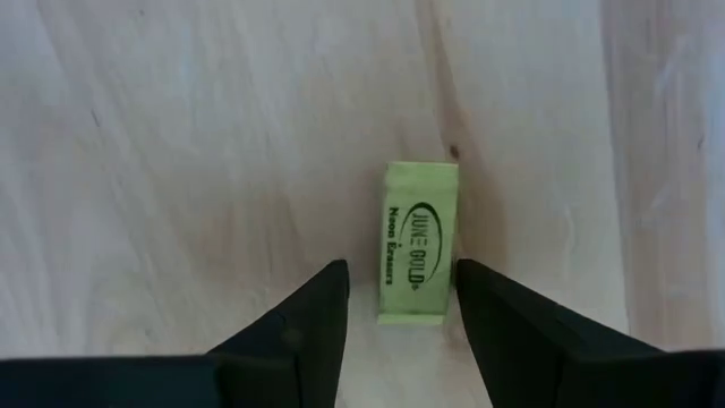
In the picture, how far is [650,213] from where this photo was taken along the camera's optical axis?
3.85 inches

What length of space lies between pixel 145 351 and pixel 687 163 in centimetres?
15.6

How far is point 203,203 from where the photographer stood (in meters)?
0.095

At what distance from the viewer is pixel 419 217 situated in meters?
0.096

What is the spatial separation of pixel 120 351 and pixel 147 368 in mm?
86

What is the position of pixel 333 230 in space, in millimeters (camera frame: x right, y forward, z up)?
(-8, 97, -6)

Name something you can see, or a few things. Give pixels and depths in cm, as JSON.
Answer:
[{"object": "small yellow-green eraser", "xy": [418, 245], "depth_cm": 9.8}]

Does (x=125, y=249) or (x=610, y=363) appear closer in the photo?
(x=610, y=363)

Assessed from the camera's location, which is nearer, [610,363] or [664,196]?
[610,363]

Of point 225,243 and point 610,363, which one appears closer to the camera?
point 610,363

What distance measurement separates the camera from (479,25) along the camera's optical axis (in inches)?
3.46

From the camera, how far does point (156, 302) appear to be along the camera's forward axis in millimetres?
100

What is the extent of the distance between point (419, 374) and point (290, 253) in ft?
0.168

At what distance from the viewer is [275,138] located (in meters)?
0.092

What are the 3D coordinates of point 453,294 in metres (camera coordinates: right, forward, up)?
(0.025, 0.103, -0.024)

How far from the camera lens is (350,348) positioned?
0.103m

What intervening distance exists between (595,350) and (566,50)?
2.78 inches

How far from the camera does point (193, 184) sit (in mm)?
94
